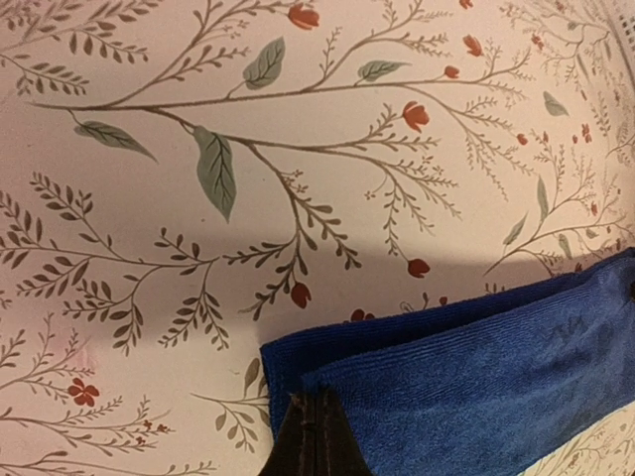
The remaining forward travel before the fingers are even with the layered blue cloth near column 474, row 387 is 0.036 meters.
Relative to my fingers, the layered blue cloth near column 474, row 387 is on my right.
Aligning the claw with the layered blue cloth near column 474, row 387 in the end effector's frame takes 0.080 meters to the right and 0.046 meters down.
